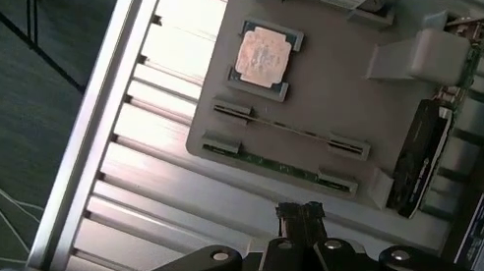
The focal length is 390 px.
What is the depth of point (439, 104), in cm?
31.4
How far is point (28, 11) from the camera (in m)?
1.103
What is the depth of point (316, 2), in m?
0.353
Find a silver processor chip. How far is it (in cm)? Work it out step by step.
Pixel: (265, 49)
Edge pixels: (255, 83), (271, 30)
Size in pixels = sqrt((271 - 255)**2 + (83 - 30)**2) = 55 px
True size ~ 4.9 cm
Depth = focal length * true size / size in pixels = 390 * 4.9 / 55 = 34.7 cm
